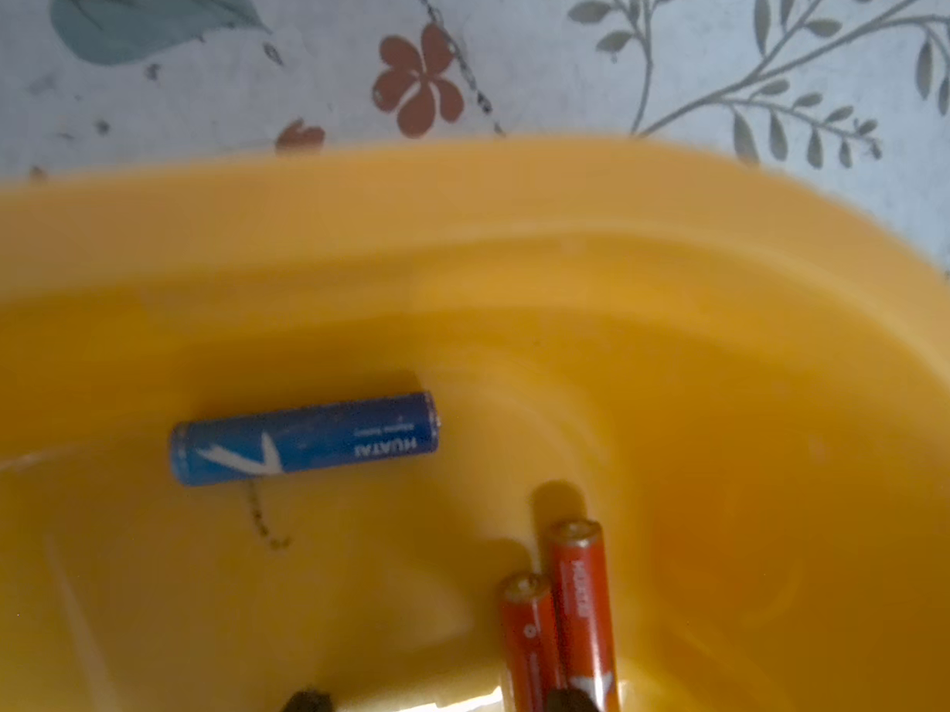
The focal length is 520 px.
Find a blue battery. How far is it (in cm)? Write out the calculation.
Location: (305, 437)
Opposite edges: (169, 458), (439, 423)
Size in the image = sqrt((439 - 169)^2 + (458 - 423)^2) = 272 px
Actual size: about 4.2 cm
Distance = focal length * actual size / size in the image = 520 * 4.2 / 272 = 8.0 cm
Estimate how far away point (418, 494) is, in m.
0.09
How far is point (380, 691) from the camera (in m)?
0.09
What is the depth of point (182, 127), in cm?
8.5
